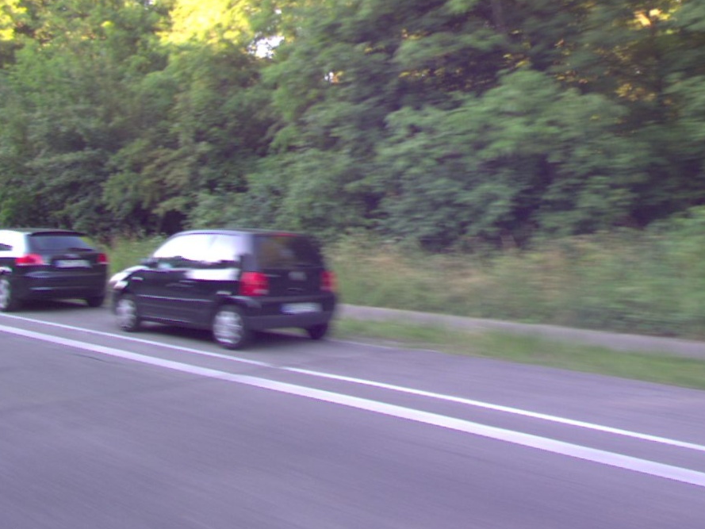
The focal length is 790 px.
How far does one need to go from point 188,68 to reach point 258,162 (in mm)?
3886

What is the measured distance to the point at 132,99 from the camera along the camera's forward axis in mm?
27891

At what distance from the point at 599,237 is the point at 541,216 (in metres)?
3.08

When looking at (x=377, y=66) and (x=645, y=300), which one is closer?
(x=645, y=300)

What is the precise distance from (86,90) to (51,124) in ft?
6.58

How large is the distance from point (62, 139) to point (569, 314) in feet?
65.7

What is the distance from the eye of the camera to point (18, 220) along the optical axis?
30.3 meters

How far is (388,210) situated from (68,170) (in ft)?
46.9

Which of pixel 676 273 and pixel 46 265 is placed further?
pixel 46 265

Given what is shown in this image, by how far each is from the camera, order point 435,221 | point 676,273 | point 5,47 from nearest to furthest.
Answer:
point 676,273 < point 435,221 < point 5,47

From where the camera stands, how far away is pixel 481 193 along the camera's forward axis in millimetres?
16330

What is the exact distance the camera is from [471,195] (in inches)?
637

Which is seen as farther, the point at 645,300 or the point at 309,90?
the point at 309,90

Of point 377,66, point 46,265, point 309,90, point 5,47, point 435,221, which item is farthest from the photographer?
point 5,47

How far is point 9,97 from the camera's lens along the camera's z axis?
28.7 m

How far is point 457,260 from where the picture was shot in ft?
53.3

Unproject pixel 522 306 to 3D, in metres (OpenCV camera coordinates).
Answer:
(2.87, 0.69, 13.20)

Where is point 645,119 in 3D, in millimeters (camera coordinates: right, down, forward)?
(7550, -3600, 19641)

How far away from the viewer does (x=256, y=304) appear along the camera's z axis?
9437 mm

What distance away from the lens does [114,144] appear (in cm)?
2595

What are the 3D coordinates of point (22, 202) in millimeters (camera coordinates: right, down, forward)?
(-11809, -2201, 29361)

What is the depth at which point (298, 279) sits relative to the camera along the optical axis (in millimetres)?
9934

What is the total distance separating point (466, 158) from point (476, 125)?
2.97 meters
